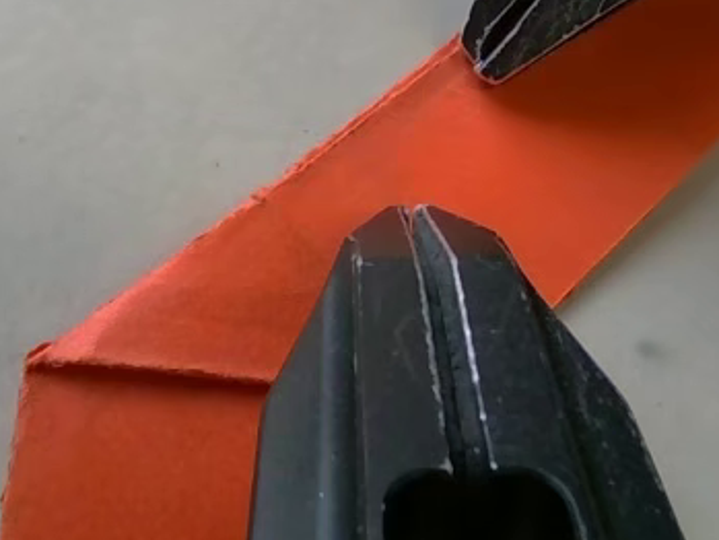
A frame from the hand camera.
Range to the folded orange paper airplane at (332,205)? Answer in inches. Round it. Around 4 in
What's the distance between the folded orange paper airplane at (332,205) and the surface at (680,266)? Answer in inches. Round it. Around 2 in
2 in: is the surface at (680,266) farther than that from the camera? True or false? True
